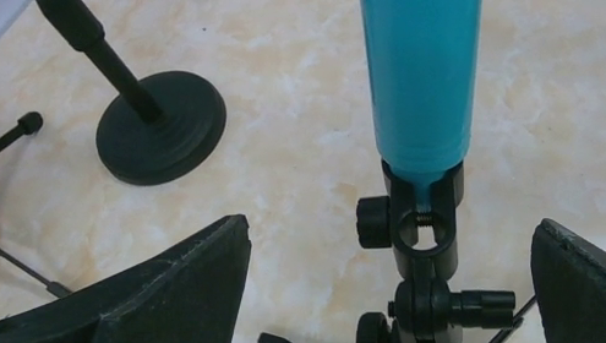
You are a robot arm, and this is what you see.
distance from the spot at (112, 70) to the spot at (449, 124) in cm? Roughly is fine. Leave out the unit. 31
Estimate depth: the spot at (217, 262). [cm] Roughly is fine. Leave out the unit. 13
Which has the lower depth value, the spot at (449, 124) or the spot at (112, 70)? spot at (449, 124)
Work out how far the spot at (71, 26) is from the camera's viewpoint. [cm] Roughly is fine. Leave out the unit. 36
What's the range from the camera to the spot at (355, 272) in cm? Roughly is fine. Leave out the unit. 36
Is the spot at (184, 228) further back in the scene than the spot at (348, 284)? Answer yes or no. yes
